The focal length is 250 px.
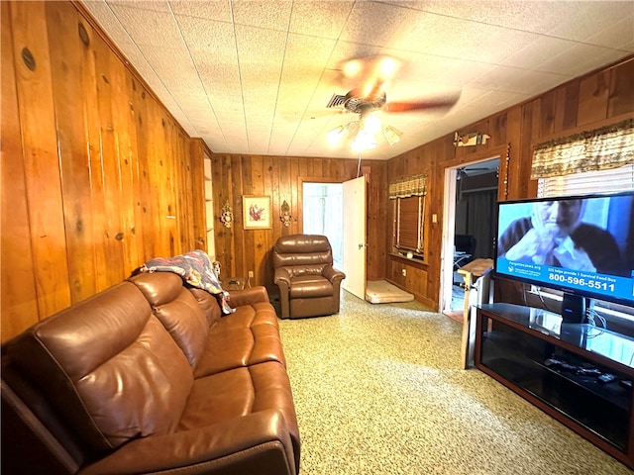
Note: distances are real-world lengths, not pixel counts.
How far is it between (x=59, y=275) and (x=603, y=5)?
2.87 meters

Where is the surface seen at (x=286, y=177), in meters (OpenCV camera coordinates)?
(-0.54, -1.06, 4.50)

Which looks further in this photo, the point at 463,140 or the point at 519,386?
the point at 463,140

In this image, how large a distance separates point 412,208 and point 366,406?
3.11 m

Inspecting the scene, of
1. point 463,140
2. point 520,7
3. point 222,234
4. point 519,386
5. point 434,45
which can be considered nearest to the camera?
point 520,7

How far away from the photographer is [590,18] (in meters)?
1.36

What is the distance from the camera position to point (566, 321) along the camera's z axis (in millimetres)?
1833

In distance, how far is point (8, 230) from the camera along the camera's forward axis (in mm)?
865

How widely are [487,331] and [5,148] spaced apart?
3.58 metres

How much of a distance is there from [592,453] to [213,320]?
255 cm

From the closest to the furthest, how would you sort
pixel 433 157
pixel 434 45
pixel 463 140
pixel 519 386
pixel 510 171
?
pixel 434 45, pixel 519 386, pixel 510 171, pixel 463 140, pixel 433 157

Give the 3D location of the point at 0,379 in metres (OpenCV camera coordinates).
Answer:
(-0.90, 0.40, 0.72)

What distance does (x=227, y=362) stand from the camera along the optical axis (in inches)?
60.2

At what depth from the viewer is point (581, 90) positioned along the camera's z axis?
1.99 meters

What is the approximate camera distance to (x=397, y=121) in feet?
9.37

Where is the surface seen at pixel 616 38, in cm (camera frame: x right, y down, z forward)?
(180, -120, 153)

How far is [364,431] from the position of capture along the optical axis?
5.13 feet

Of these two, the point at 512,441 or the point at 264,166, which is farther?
the point at 264,166

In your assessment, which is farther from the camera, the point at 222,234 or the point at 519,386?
the point at 222,234

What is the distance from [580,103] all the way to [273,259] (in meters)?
3.65

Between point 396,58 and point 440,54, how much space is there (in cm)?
28

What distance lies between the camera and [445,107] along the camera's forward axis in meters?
2.49

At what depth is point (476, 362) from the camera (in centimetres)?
220
